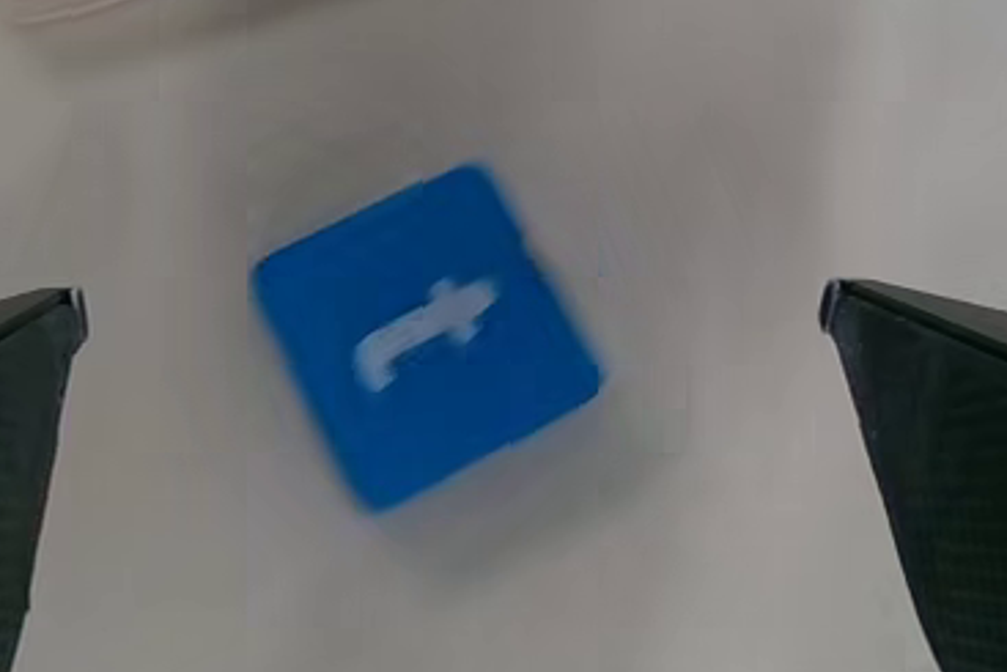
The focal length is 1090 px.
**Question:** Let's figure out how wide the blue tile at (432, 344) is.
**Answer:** roughly 3 centimetres

